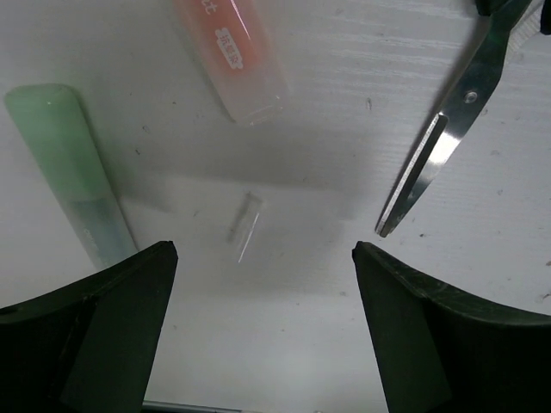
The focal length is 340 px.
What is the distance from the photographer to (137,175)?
0.15 metres

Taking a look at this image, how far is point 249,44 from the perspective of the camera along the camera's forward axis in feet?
0.36

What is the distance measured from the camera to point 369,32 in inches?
4.36

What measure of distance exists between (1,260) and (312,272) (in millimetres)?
177

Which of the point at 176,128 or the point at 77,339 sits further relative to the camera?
the point at 176,128

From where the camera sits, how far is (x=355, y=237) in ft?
0.54

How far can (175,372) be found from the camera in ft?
0.85

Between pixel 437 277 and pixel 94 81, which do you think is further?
pixel 437 277

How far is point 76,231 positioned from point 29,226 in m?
0.04

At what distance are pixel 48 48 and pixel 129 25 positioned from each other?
0.03 metres

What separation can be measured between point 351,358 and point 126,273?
0.591 ft

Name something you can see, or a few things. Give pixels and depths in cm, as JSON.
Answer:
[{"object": "black-handled scissors", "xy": [440, 155], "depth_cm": 13.3}, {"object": "green highlighter", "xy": [73, 163], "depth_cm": 13.3}, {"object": "orange highlighter", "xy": [228, 52], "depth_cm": 11.1}]

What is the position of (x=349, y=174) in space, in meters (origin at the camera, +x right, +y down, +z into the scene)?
(0.031, -0.016, 0.144)

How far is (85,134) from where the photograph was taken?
0.13 metres

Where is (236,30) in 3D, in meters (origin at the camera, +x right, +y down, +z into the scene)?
(-0.013, -0.058, 0.107)

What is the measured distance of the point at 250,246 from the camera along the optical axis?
173 millimetres

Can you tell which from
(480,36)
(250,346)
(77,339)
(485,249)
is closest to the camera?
(77,339)

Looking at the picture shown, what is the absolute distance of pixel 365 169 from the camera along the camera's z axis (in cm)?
14.2
